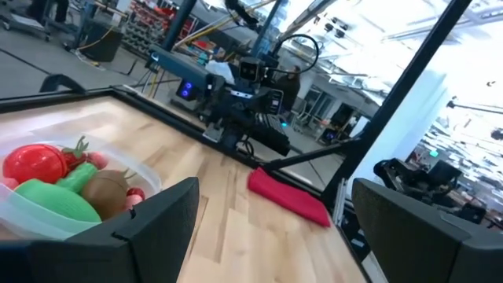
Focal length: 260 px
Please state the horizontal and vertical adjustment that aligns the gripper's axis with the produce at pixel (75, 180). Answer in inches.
Left: 8.4 inches, down: 3.2 inches.

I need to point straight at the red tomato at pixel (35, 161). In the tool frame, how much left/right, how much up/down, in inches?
Left: 9.8 inches, down: 2.2 inches.

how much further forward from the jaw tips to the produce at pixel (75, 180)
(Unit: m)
About 0.159 metres.

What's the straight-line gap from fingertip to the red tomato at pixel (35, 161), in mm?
About 299 millimetres.

